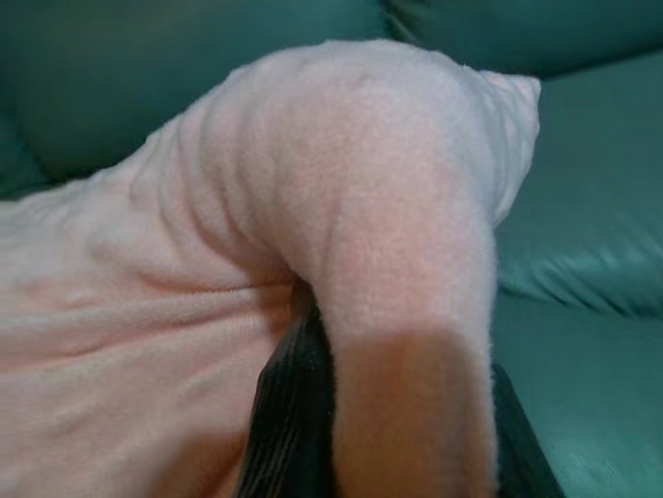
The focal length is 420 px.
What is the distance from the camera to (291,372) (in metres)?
0.066

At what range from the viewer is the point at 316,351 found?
0.066 metres

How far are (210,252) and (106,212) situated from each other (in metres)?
0.054

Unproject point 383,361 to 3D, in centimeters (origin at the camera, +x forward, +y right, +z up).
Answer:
(5.8, 0.7, -1.6)

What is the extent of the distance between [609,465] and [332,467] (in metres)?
0.292

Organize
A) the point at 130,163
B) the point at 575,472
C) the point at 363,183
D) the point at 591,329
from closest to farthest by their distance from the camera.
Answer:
the point at 363,183
the point at 130,163
the point at 575,472
the point at 591,329

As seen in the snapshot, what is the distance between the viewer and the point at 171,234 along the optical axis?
0.373 ft

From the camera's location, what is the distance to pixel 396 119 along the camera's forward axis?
0.067m

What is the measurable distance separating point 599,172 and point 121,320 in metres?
0.449

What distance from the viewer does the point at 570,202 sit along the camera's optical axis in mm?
400

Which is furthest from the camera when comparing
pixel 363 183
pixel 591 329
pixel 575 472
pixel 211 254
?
pixel 591 329

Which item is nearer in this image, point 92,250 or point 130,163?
point 92,250

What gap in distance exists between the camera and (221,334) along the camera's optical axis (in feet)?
0.349

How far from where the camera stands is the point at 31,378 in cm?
10.8

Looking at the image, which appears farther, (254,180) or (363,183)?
(254,180)

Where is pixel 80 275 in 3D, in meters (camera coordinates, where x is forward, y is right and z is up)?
(0.124, -0.075, -0.009)

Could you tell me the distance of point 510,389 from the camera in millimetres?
61

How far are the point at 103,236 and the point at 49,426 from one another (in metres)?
0.053

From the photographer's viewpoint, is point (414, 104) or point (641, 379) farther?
point (641, 379)

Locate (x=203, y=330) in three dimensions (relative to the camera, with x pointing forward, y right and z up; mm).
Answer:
(108, -33, -22)

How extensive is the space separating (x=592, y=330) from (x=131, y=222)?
13.44 inches

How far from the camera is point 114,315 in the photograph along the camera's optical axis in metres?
0.111
